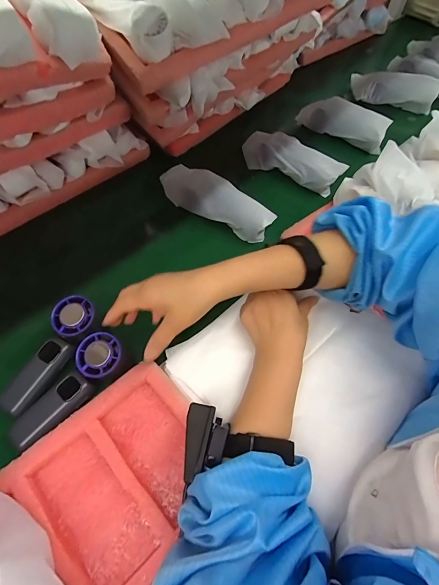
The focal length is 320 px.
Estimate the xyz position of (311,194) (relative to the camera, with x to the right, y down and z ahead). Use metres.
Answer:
(0.180, -0.192, 0.618)

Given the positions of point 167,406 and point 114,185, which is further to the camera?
point 114,185

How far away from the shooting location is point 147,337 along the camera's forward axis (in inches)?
17.98

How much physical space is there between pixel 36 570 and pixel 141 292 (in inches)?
9.89

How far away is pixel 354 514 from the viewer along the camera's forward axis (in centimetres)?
29.0

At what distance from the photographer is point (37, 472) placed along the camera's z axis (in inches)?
14.07

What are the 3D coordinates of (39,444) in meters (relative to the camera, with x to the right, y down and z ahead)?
(-0.194, 0.162, 0.362)

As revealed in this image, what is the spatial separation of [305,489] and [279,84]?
0.884 m

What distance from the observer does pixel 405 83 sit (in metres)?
0.745

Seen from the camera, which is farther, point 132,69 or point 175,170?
point 175,170

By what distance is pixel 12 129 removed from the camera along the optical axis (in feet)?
1.482

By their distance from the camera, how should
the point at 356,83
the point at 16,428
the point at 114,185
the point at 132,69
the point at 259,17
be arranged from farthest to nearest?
1. the point at 356,83
2. the point at 114,185
3. the point at 259,17
4. the point at 132,69
5. the point at 16,428

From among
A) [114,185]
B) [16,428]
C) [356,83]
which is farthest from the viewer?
[356,83]

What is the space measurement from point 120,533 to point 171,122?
2.048 feet

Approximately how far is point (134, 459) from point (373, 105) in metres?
0.909

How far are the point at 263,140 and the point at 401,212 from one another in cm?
28.6

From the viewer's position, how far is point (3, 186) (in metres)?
0.503

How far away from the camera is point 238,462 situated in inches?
11.13

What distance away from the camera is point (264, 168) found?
0.631 m

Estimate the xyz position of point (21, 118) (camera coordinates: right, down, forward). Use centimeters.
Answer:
(-27.8, -24.4, 45.0)

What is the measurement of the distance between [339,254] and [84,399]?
33.8cm

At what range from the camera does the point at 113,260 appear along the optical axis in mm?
712
